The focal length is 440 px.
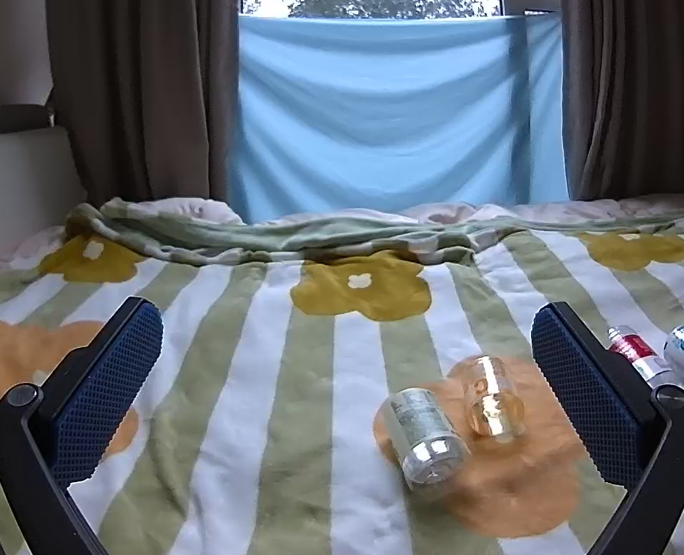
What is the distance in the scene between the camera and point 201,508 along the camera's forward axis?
1.193 feet

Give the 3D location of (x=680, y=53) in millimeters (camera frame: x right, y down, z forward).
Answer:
(1112, -650, 976)

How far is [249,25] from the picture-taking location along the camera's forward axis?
3.734 feet

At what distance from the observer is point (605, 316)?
0.605 meters

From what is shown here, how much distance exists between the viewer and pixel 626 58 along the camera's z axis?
39.62 inches

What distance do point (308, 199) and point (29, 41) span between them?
3.372ft

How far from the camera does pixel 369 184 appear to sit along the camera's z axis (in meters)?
1.328

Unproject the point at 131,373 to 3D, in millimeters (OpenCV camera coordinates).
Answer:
(-51, 26, 100)

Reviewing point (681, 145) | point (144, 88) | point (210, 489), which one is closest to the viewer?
point (210, 489)

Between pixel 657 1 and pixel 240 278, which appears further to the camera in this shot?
pixel 657 1

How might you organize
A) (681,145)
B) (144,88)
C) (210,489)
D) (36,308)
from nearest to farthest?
(210,489), (36,308), (144,88), (681,145)

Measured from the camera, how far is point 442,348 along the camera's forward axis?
2.016 ft

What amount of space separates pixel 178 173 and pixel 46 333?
2.261 feet

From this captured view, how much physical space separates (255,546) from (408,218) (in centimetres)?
80.6

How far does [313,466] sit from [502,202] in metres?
1.170

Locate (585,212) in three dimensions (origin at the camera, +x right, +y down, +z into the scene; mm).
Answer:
(655, -147, 1053)

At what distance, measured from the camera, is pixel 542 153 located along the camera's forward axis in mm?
1303

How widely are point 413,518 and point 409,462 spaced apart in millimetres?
55

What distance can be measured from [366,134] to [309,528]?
1143mm

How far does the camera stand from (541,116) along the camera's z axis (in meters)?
1.255

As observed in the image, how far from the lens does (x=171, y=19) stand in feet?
3.062

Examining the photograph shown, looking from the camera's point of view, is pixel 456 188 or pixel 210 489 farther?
pixel 456 188

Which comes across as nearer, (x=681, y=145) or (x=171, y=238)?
(x=171, y=238)
